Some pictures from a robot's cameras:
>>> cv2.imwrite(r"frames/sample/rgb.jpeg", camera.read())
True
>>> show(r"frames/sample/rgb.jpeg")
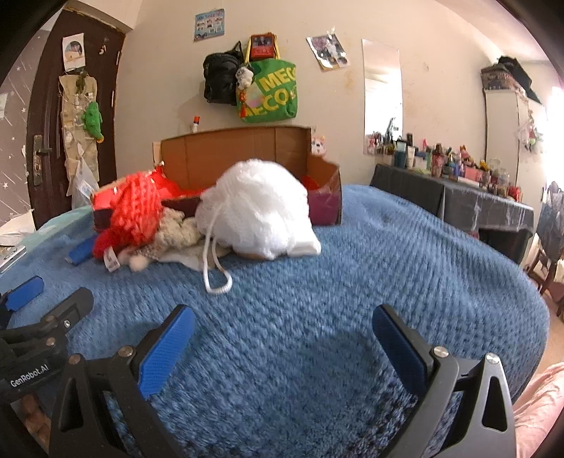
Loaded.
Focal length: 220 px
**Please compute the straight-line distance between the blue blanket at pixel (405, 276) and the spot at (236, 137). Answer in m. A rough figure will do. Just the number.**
0.43

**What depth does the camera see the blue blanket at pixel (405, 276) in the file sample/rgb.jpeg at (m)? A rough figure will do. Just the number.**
0.15

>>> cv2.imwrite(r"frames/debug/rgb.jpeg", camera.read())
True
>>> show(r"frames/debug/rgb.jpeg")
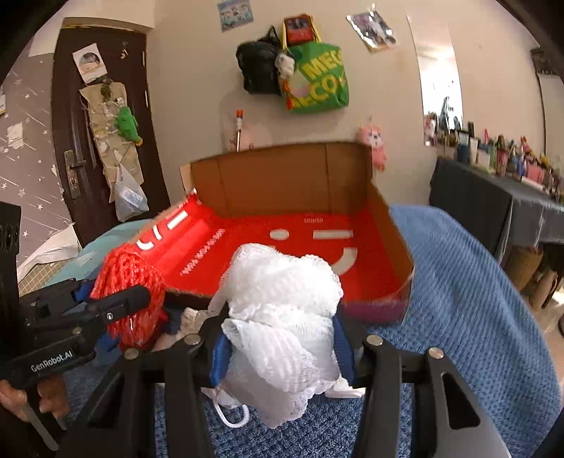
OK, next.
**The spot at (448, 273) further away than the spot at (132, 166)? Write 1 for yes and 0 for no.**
0

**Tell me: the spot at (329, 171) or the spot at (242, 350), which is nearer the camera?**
spot at (242, 350)

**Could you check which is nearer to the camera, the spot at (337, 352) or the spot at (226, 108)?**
spot at (337, 352)

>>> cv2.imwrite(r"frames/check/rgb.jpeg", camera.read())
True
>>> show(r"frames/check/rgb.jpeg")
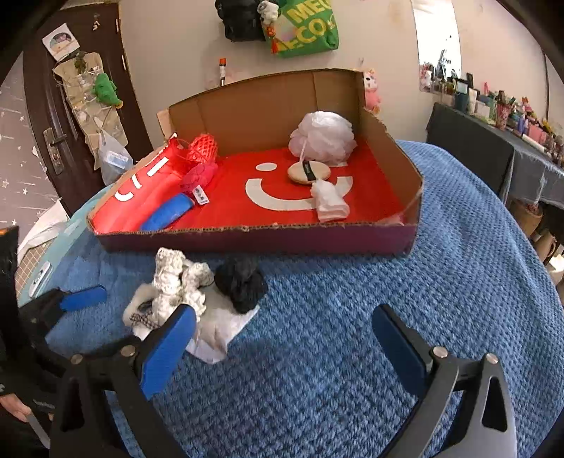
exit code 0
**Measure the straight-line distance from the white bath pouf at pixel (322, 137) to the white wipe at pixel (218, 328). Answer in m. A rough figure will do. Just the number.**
0.25

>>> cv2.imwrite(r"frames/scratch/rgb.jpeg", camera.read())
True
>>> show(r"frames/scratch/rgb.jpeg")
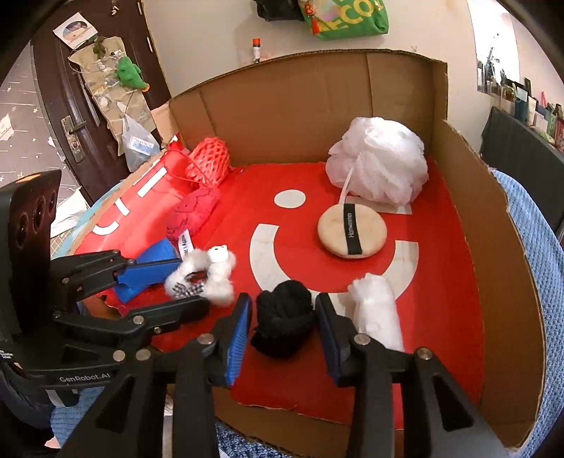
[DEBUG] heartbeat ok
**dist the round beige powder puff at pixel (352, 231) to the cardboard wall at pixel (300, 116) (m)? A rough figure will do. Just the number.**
0.15

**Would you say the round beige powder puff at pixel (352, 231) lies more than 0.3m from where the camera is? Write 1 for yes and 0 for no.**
0

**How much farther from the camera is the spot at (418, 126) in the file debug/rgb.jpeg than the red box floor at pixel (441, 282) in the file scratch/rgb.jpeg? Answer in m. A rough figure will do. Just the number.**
0.77

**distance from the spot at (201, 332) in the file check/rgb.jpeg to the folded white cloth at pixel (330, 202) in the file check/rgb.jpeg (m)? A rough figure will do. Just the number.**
0.15

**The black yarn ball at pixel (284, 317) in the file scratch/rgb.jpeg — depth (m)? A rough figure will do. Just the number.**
0.10

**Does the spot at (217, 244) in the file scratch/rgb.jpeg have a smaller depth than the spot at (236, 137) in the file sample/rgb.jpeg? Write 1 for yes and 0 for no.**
1

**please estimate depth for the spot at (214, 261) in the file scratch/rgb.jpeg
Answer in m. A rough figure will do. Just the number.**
0.15

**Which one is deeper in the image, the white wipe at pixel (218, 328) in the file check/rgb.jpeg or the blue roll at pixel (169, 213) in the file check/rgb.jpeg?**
blue roll

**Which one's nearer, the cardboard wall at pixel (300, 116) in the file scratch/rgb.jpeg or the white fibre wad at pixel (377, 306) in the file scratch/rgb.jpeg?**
white fibre wad

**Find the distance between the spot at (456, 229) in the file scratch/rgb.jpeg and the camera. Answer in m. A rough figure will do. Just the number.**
0.12

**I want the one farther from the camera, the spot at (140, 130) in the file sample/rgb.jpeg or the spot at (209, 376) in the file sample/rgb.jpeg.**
spot at (140, 130) in the file sample/rgb.jpeg

